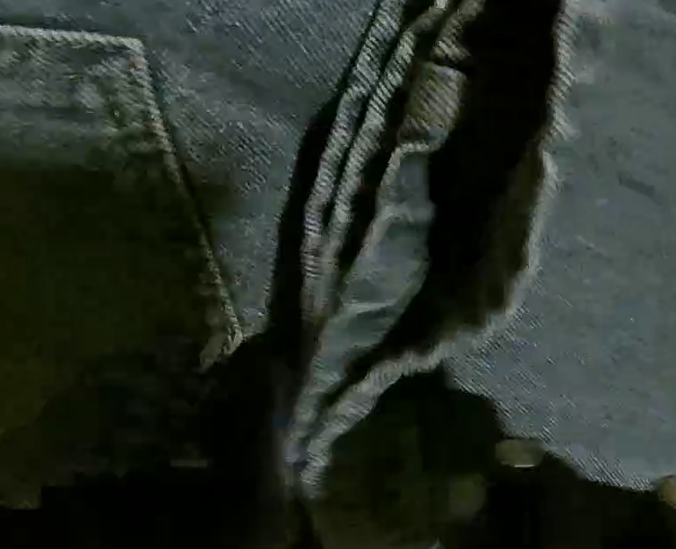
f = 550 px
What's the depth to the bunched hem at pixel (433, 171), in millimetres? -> About 106 millimetres
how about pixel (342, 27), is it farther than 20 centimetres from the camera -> No
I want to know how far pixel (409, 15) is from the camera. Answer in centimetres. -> About 9.9 centimetres
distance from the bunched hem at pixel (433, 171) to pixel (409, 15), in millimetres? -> About 32 millimetres
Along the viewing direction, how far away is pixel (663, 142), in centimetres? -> About 11.8 centimetres
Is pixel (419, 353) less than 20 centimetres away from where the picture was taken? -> Yes
